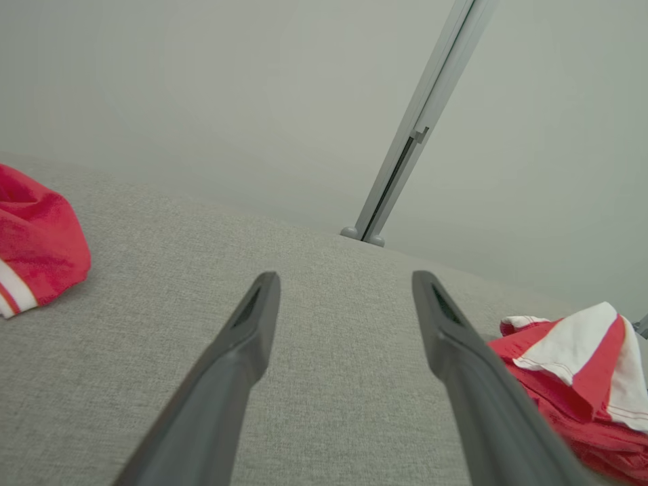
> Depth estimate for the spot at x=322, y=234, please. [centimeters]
Approx. 44.2 centimeters.
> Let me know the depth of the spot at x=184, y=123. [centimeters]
Approx. 66.8 centimeters.
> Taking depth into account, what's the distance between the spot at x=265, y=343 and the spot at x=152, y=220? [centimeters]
Approx. 28.5 centimeters.
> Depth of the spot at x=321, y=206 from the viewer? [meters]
Approx. 0.768 meters.
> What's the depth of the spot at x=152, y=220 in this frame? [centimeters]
Approx. 32.8 centimeters.
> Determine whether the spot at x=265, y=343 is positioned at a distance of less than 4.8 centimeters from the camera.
No.
